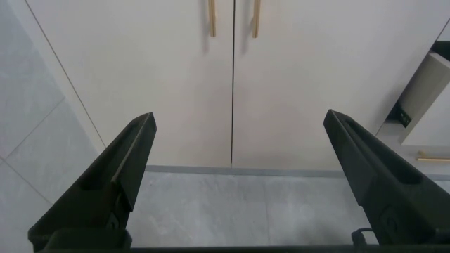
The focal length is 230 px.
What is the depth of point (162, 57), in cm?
51.0
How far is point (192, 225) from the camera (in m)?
0.740
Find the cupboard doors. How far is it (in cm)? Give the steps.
Pixel: (302, 84)
Edges: (234, 85), (406, 85)
Apparent size = 406 − 234 = 172 px
Physical size ≈ 40.4 cm
Depth = focal length × physical size ÷ apparent size = 230 × 40.4 ÷ 172 = 54.0 cm
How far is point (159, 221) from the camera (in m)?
0.750
